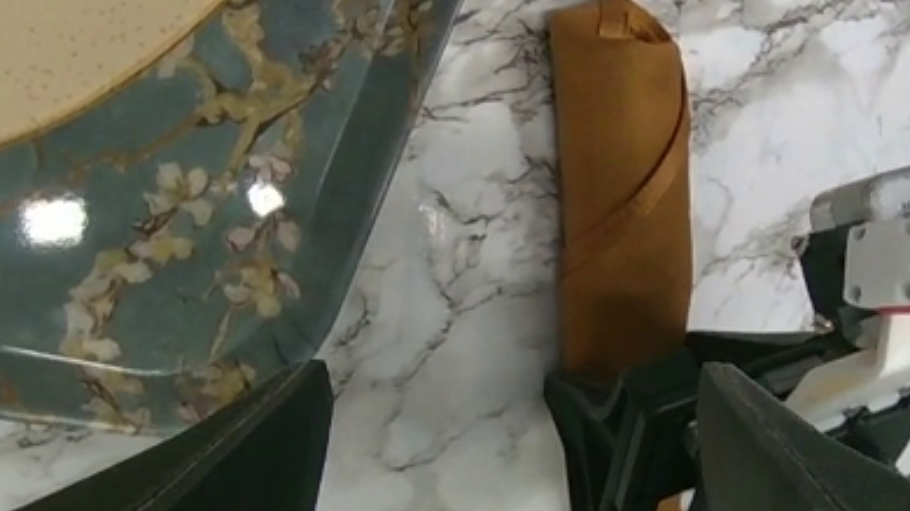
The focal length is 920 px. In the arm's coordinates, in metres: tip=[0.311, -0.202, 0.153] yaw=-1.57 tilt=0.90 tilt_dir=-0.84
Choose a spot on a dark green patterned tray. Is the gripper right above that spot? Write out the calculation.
Dark green patterned tray: pixel (110, 269)
Spot straight below the gripper: (183, 225)
Offset right in the image ≈ -0.019 m
Offset up in the image ≈ -0.008 m
Image right, in the arm's axes = (cos(yaw), sin(yaw)) = (cos(-1.57), sin(-1.57)) = (0.001, -1.000)
Image up, in the arm's axes = (-sin(yaw), cos(yaw)) = (1.000, 0.001)
Move = offset right × image right + offset up × image up = -0.019 × (0.001, -1.000) + (-0.008) × (1.000, 0.001) = (-0.008, 0.019) m
Goal = tip + move = (0.311, -0.202) + (-0.008, 0.019) = (0.303, -0.183) m
Length of the move = √((-0.008)² + 0.019²) = 0.021 m
Lined up (within 0.02 m)? 0.021 ≥ 0.02, so no
